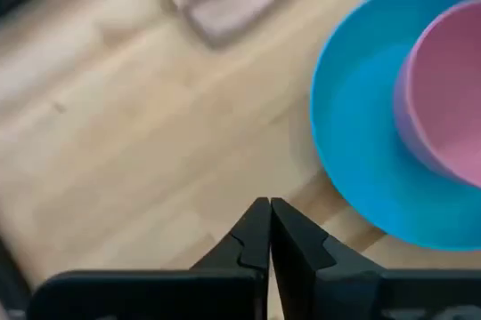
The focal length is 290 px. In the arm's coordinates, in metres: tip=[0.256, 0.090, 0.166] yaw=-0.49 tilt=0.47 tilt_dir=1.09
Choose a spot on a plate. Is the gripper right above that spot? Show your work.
Plate: pixel (362, 152)
Going straight down, the gripper lands at: (260, 204)
Gap right in the image ≈ 0.103 m
Gap up in the image ≈ 0.051 m
Image right, in the arm's axes = (cos(yaw), sin(yaw)) = (cos(-0.49), sin(-0.49)) = (0.882, -0.471)
Image up, in the arm's axes = (-sin(yaw), cos(yaw)) = (0.471, 0.882)
Move = gap right × image right + gap up × image up = 0.103 × (0.882, -0.471) + 0.051 × (0.471, 0.882) = (0.115, -0.004) m
Target = tip + move = (0.256, 0.090) + (0.115, -0.004) = (0.371, 0.086) m
Length of the move = √(0.115² + (-0.004)²) = 0.115 m
Lined up (within 0.02 m)? 0.115 ≥ 0.02, so no
